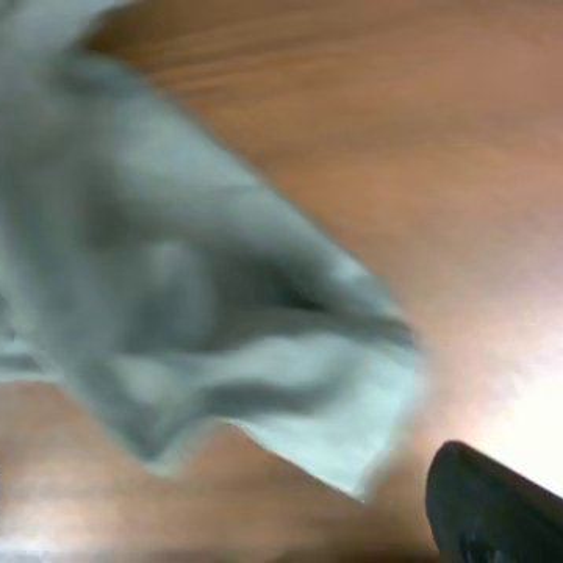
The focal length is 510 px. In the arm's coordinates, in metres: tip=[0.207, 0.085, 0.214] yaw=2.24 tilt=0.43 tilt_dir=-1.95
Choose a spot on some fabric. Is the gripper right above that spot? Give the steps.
Fabric: pixel (91, 258)
Spot straight below the gripper: (293, 314)
Error right in the image ~ -0.122 m
Error up in the image ~ 0.034 m
Image right, in the arm's axes = (cos(yaw), sin(yaw)) = (cos(2.24), sin(2.24)) = (-0.620, 0.784)
Image up, in the arm's axes = (-sin(yaw), cos(yaw)) = (-0.784, -0.620)
Move = error right * image right + error up * image up = -0.122 * (-0.620, 0.784) + 0.034 * (-0.784, -0.620) = (0.049, -0.117) m
Target = tip + move = (0.207, 0.085) + (0.049, -0.117) = (0.256, -0.032) m
Length of the move = sqrt(0.049**2 + (-0.117)**2) = 0.127 m
Lined up (within 0.02 m)? 0.127 >= 0.02, so no
